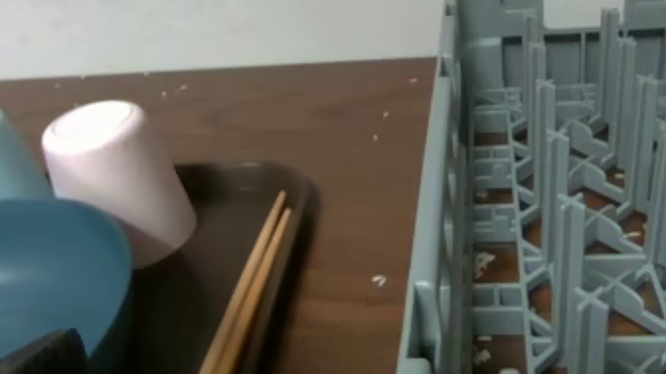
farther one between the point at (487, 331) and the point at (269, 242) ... point at (269, 242)
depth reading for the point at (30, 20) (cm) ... 67.7
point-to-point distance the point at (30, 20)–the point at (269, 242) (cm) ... 43.5
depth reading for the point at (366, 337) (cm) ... 32.6
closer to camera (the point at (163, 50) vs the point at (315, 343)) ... point at (315, 343)
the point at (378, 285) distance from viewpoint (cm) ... 35.4
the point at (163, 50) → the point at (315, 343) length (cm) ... 42.9
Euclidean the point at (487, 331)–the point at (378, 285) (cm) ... 6.7
